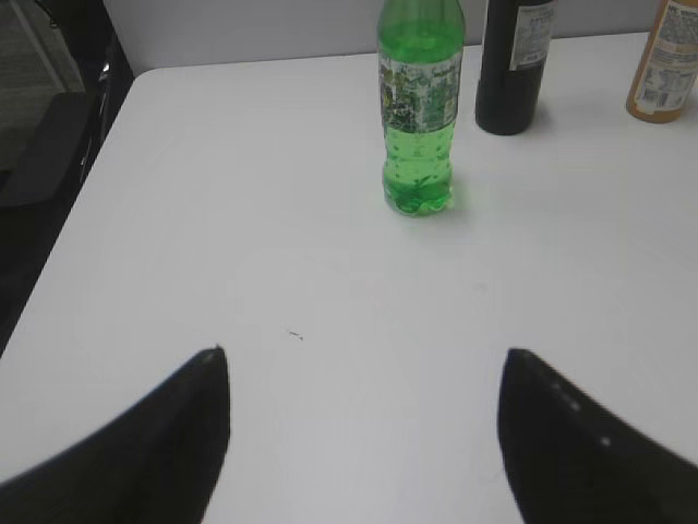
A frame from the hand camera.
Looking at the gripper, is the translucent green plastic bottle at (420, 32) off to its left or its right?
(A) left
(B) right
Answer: (B)
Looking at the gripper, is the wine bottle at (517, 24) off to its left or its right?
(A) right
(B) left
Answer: (A)
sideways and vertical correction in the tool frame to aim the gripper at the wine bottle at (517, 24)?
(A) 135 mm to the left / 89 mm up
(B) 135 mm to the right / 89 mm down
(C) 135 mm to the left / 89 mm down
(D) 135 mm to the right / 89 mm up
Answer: (D)
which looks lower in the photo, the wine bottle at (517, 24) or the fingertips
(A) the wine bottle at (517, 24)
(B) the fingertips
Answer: (B)
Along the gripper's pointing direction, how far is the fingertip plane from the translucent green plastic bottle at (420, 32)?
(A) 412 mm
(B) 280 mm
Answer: (B)
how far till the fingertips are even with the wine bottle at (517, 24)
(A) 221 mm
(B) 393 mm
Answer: (B)
